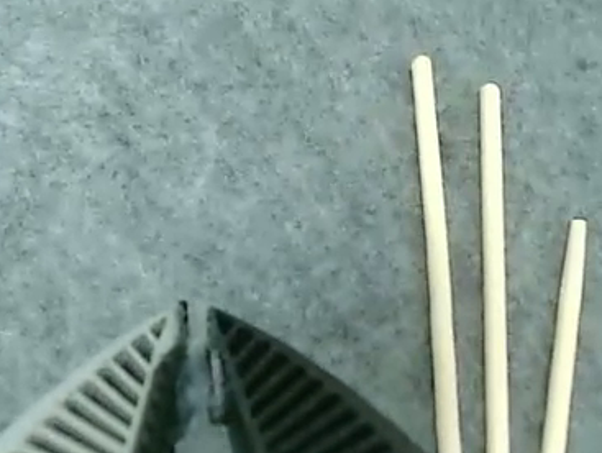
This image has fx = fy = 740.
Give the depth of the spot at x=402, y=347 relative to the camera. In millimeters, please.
192 mm.
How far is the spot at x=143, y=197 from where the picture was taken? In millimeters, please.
173 mm.
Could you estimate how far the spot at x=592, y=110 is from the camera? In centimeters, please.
23.9 cm.
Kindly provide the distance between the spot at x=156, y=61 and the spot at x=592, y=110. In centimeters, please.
14.0 cm.
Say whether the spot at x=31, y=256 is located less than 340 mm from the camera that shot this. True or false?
True.
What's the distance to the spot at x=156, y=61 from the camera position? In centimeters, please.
18.3 cm.
